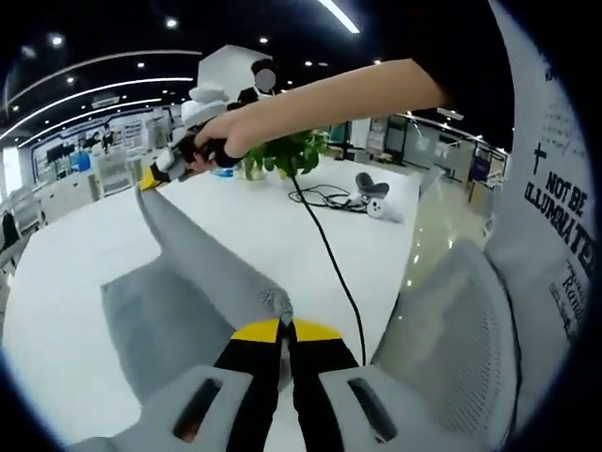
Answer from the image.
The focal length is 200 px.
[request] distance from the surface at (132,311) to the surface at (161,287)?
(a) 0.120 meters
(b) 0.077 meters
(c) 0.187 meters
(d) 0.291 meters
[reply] b
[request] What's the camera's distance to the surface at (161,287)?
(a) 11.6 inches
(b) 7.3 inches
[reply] a
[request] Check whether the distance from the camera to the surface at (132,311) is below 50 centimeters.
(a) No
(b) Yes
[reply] b
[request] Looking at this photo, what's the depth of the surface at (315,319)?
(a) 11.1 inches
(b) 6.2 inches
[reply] a
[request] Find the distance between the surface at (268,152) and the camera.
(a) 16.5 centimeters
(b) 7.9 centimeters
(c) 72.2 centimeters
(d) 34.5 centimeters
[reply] c
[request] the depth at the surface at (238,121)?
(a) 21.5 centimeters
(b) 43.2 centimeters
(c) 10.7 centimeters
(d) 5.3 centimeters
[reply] a
